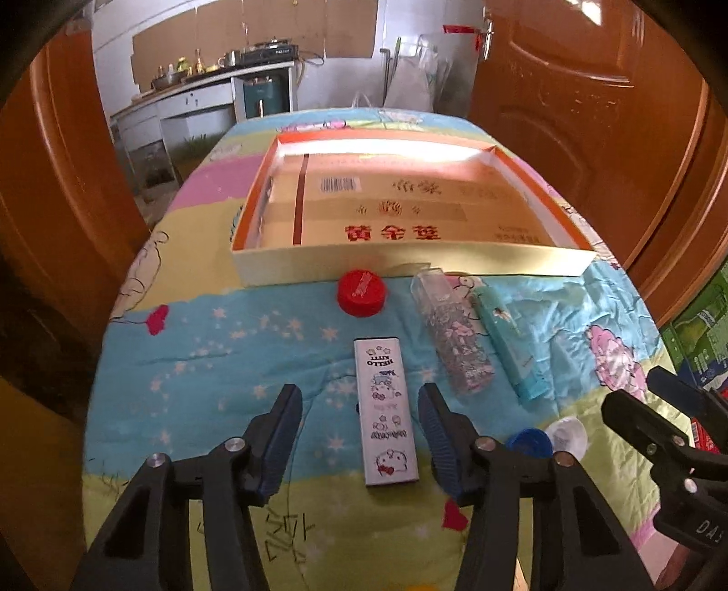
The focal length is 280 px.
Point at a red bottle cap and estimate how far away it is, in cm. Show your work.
Position in the image: (362, 290)
Edge pixels: (337, 293), (385, 293)
Span in the image = 385 - 337 = 48 px
Real span: about 2.9 cm
Distance = focal length * real span / span in the image = 280 * 2.9 / 48 = 16.9 cm
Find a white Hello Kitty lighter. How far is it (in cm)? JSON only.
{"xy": [387, 440], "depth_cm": 12.0}
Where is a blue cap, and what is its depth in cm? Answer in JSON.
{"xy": [532, 442], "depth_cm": 11.8}
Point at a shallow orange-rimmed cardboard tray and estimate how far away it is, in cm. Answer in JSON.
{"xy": [392, 204], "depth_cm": 23.3}
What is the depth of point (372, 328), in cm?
16.7
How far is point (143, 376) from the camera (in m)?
0.13
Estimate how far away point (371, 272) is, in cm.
17.7
